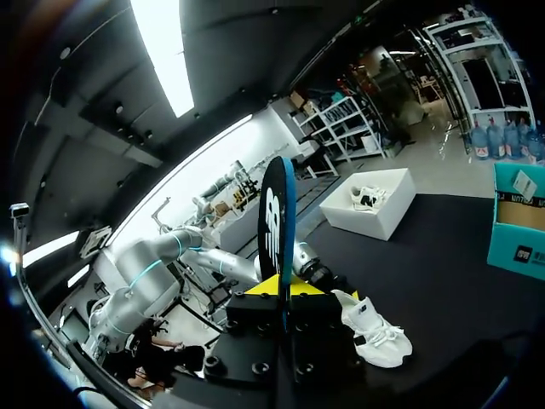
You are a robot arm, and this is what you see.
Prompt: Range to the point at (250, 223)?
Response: approx. 197.5 cm

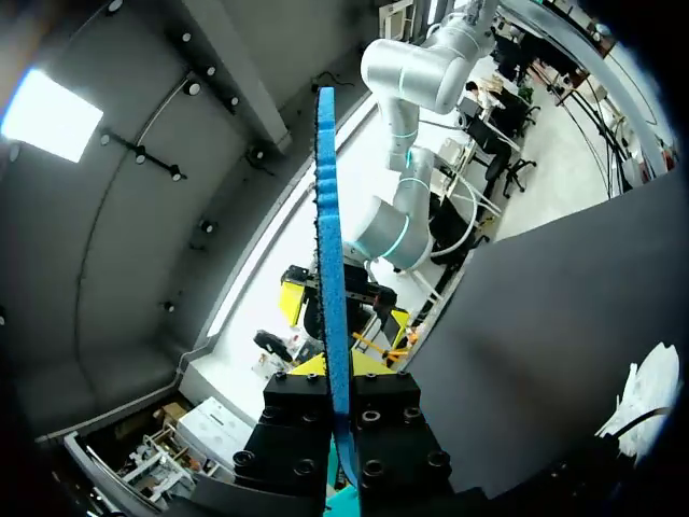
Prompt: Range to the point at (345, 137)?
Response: approx. 314.3 cm

